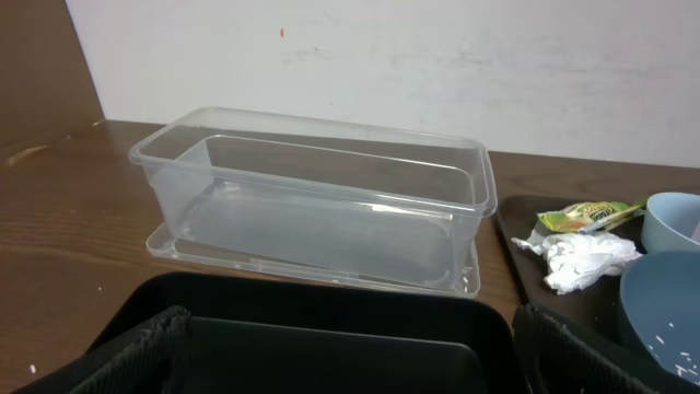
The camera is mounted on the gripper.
### How far in the gripper's pointing direction does the blue plate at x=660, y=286 lie beyond the fingertips?
A: 17.0 cm
B: 11.7 cm
C: 5.5 cm
D: 8.0 cm
A

### How far in the gripper's pointing direction does the brown tray at x=586, y=305 lie beyond the fingertips?
A: 16.7 cm
B: 36.4 cm
C: 79.2 cm
A

### How far in the gripper's pointing direction does the light blue bowl at x=660, y=234 lie beyond the fingertips?
A: 22.3 cm
B: 53.2 cm
C: 82.3 cm
D: 34.4 cm
A

### How far in the gripper's pointing direction does the black tray at x=292, y=337 lie beyond the fingertips?
A: 5.2 cm
B: 8.2 cm
C: 12.8 cm
D: 20.0 cm
C

### how far sideways is the brown tray at x=586, y=305 from the tool tip
A: 20.8 cm to the right
B: 20.8 cm to the left
A

### teleop check: sideways distance from claw to the light blue bowl at x=660, y=234?
A: 30.1 cm to the left
B: 30.1 cm to the right
B

